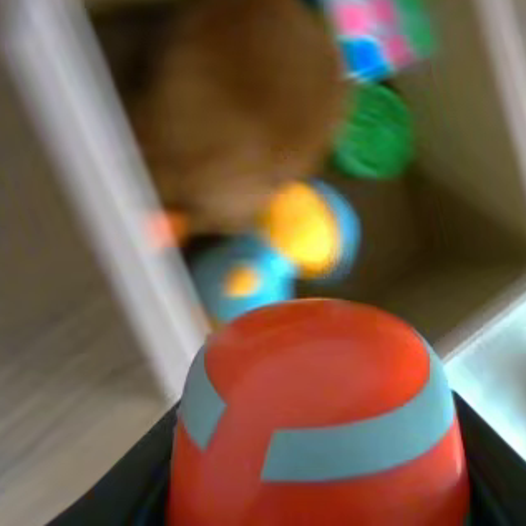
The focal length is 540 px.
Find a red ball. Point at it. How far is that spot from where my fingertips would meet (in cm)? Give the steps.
Where the fingertips would meet: pixel (319, 419), depth ≈ 9.5 cm
Red ball: pixel (317, 428), depth ≈ 6.6 cm
Forward = object depth − fingertip depth = 6.6 − 9.5 = -2.9 cm
Right of the fingertips ≈ 0.0 cm
Down from the fingertips ≈ -0.9 cm
Straight-line distance = √(forward² + right² + down²) = √((-2.9)² + 0.0² + (-0.9)²) = 3.0 cm
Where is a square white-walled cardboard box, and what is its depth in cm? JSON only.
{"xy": [462, 246], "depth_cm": 33.2}
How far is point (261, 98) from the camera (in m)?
0.212
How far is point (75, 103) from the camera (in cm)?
15.6
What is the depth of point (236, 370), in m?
0.073
